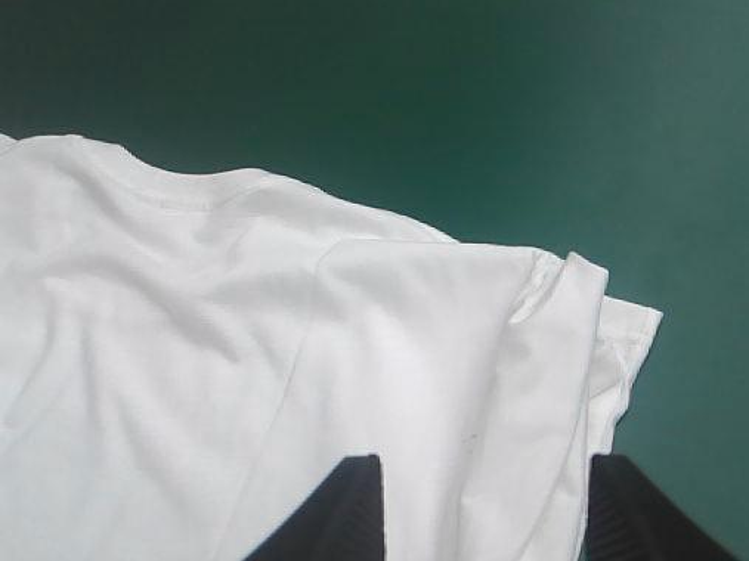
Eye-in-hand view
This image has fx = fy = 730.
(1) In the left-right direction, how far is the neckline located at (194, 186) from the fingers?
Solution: 18.3 centimeters left, approximately.
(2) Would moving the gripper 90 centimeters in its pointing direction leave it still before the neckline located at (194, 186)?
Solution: no
